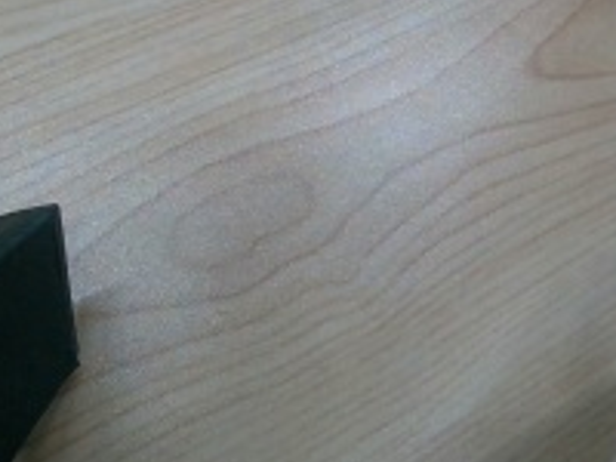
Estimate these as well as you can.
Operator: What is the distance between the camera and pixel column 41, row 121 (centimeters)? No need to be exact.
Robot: 11 cm
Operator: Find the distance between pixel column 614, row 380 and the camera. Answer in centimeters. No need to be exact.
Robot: 10 cm
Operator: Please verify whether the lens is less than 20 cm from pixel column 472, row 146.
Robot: Yes
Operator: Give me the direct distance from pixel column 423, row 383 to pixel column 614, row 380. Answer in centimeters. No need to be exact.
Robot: 3 cm
